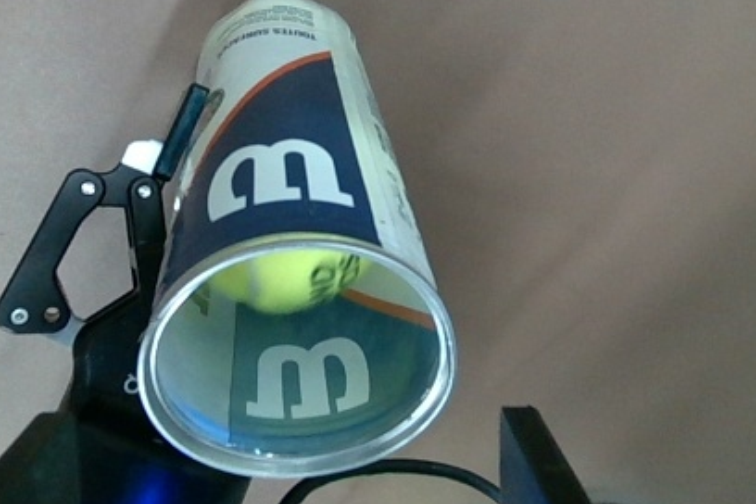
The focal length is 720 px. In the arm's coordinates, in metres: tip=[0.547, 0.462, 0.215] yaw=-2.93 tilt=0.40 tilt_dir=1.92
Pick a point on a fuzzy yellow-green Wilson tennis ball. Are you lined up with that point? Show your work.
Fuzzy yellow-green Wilson tennis ball: pixel (282, 282)
Spot straight below the gripper: (287, 278)
Offset right in the image ≈ -0.001 m
Offset up in the image ≈ -0.001 m
Image right, in the arm's axes = (cos(yaw), sin(yaw)) = (cos(-2.93), sin(-2.93)) = (-0.978, -0.210)
Image up, in the arm's axes = (-sin(yaw), cos(yaw)) = (0.210, -0.978)
Move = offset right × image right + offset up × image up = -0.001 × (-0.978, -0.210) + (-0.001) × (0.210, -0.978) = (0.001, 0.001) m
New position = tip + move = (0.547, 0.462) + (0.001, 0.001) = (0.548, 0.463) m
Length of the move = √(0.001² + 0.001²) = 0.001 m
Lined up (within 0.02 m)? 0.001 < 0.02, so yes
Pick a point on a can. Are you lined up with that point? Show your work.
Can: pixel (299, 351)
Spot straight below the gripper: (287, 278)
Offset right in the image ≈ 0.003 m
Offset up in the image ≈ -0.017 m
Image right, in the arm's axes = (cos(yaw), sin(yaw)) = (cos(-2.93), sin(-2.93)) = (-0.978, -0.210)
Image up, in the arm's axes = (-sin(yaw), cos(yaw)) = (0.210, -0.978)
Move = offset right × image right + offset up × image up = 0.003 × (-0.978, -0.210) + (-0.017) × (0.210, -0.978) = (-0.007, 0.016) m
New position = tip + move = (0.547, 0.462) + (-0.007, 0.016) = (0.540, 0.478) m
Length of the move = √((-0.007)² + 0.016²) = 0.017 m
Lined up (within 0.02 m)? 0.017 < 0.02, so yes
